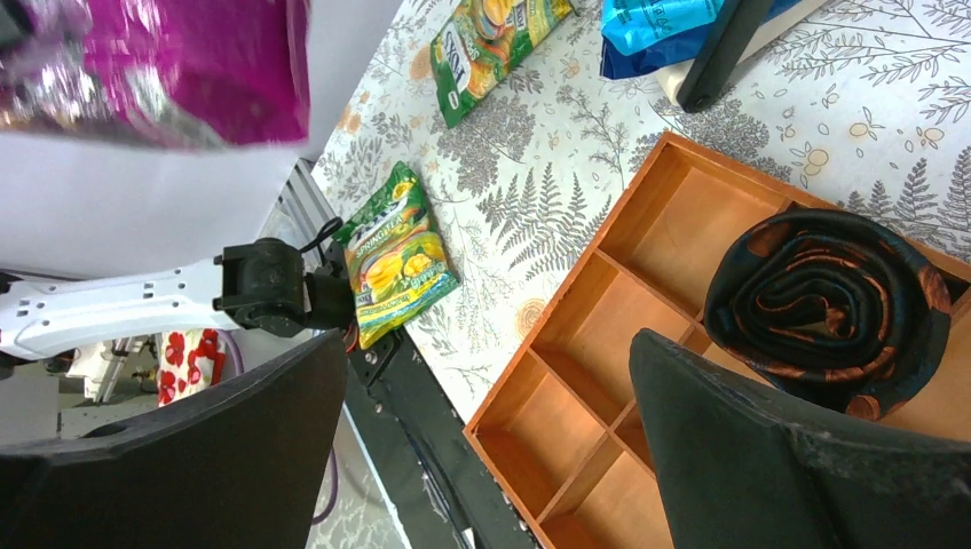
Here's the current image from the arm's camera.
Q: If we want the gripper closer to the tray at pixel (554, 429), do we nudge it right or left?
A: right
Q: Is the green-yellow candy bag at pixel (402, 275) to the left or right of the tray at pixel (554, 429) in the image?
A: left
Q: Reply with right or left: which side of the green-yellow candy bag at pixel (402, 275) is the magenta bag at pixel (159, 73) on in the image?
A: left
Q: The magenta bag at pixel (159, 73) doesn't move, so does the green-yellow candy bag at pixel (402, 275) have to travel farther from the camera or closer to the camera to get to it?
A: closer
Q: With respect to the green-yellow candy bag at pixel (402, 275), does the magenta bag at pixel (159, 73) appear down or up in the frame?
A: up
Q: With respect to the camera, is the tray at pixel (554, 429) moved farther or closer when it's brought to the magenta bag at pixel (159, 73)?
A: closer
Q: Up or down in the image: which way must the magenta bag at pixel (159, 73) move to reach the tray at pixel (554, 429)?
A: down
